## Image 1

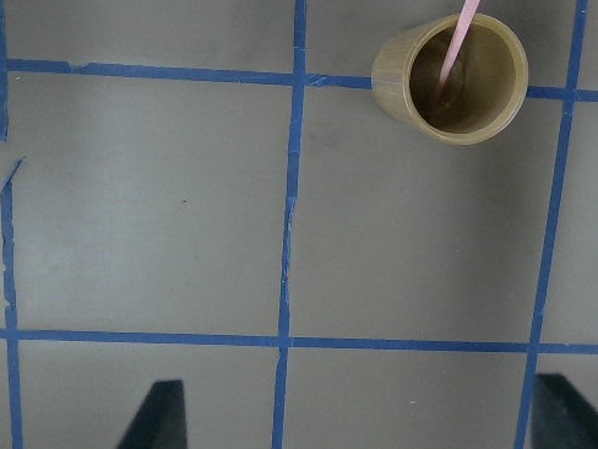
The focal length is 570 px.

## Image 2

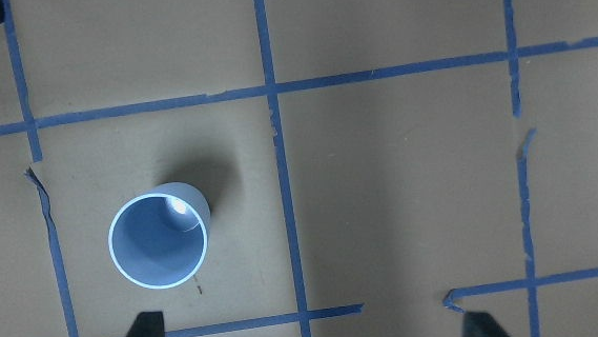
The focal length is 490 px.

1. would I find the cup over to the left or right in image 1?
right
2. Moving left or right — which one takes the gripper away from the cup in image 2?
right
